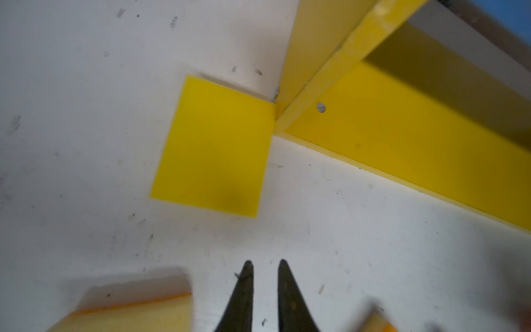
(1) Someone behind the camera is looking at the bright yellow rectangle. Which way should they turn their head to see the pale yellow sponge, left or right?
Solution: Left
(2) If the pale yellow sponge were slid straight toward the bright yellow rectangle, would it move left or right across the image?
Solution: Right
